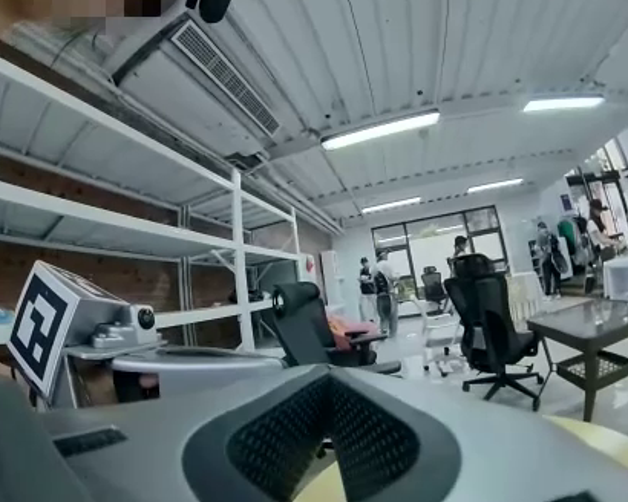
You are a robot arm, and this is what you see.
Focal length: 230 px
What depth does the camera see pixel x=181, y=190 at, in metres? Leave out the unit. 1.411
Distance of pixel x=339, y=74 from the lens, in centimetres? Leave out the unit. 166.4
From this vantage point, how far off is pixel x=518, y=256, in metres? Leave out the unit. 3.633
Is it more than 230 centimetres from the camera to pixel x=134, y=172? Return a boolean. false
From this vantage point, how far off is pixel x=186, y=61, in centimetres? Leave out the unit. 113.5
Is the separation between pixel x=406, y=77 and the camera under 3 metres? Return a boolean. true
